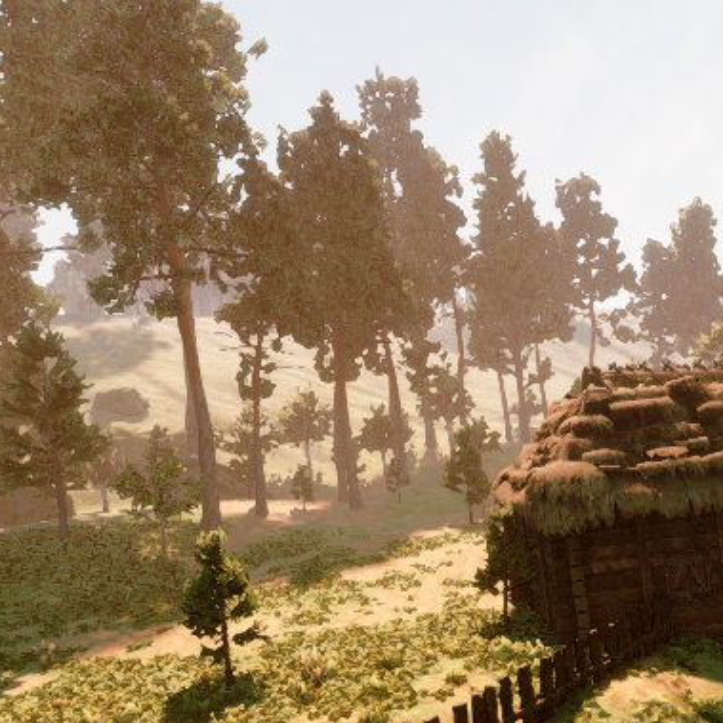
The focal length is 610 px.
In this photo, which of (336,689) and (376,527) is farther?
(376,527)

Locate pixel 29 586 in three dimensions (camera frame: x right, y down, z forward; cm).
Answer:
(-1438, 988, 2596)

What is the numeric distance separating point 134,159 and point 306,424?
31.7 m

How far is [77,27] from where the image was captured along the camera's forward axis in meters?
49.1

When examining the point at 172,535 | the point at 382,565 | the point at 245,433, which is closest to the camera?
the point at 382,565

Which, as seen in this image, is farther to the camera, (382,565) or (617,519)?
(382,565)

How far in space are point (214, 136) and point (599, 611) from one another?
35.1 meters

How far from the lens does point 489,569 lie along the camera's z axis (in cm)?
1545

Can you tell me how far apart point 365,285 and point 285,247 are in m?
6.34

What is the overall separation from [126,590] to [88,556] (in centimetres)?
505

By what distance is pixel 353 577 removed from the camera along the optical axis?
23093 millimetres

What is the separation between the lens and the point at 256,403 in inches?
1685

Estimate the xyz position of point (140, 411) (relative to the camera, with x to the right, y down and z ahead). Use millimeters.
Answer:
(-25745, 6310, 72643)

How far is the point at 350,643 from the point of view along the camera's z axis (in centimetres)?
1523

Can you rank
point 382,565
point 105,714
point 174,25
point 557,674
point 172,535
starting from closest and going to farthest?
point 557,674
point 105,714
point 382,565
point 172,535
point 174,25

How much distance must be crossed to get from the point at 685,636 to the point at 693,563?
1.77 metres

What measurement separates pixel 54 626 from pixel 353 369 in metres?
35.0

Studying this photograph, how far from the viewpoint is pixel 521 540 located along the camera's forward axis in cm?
1586

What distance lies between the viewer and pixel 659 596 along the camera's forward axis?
1391 centimetres

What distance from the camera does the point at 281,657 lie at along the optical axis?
14.7 meters

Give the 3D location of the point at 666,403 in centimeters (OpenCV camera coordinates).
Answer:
(801, 116, 1564)

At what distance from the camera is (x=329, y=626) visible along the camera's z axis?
17282 millimetres

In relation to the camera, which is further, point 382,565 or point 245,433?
point 245,433
